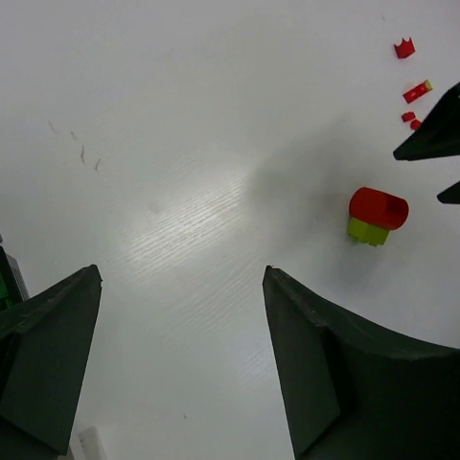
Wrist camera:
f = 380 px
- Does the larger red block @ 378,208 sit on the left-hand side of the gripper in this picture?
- no
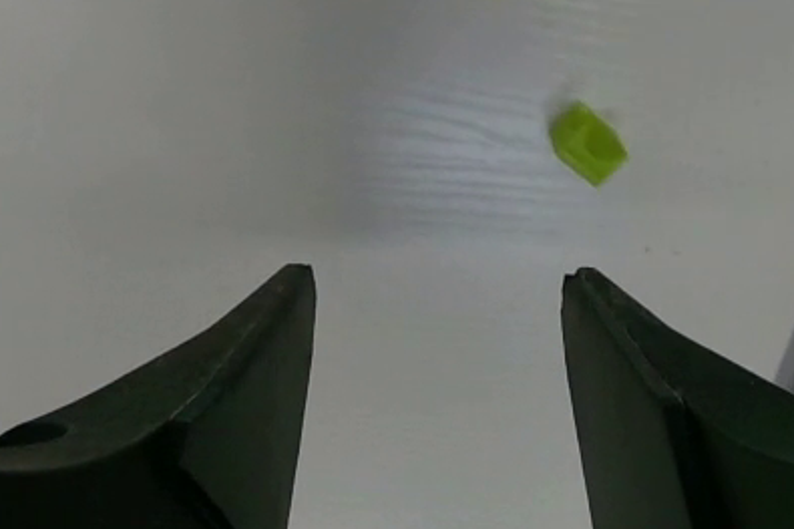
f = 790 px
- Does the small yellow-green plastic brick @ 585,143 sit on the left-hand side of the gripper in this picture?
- no
